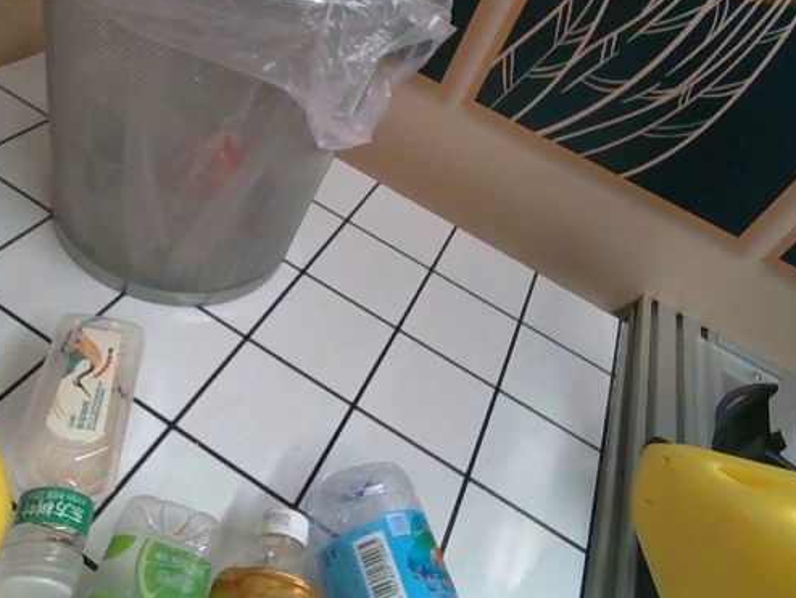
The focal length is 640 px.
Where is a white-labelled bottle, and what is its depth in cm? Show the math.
Position in the image: (65, 456)
Edges: (16, 445), (114, 476)
Apparent size = sqrt((114 - 16)^2 + (476 - 445)^2) = 103 px
Physical size ≈ 5.7 cm
Distance from the camera = focal length * physical size / apparent size = 640 * 5.7 / 103 = 35.4 cm
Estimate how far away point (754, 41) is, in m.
0.566
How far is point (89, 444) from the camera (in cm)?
35.6
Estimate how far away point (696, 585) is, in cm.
8.0
